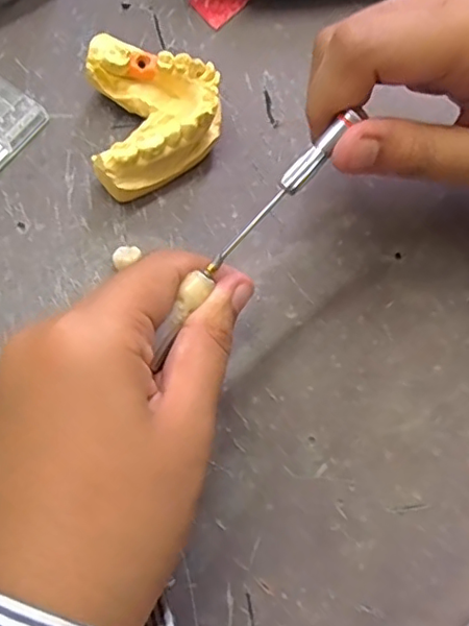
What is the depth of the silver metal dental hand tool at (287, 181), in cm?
18.4
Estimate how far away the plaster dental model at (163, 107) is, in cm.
24.7
